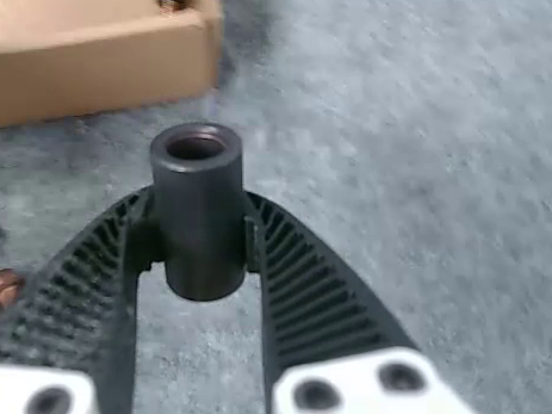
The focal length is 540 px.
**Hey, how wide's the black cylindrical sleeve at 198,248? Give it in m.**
0.020 m

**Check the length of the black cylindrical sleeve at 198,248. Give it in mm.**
41 mm

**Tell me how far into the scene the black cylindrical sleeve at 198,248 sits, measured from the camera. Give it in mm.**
118 mm

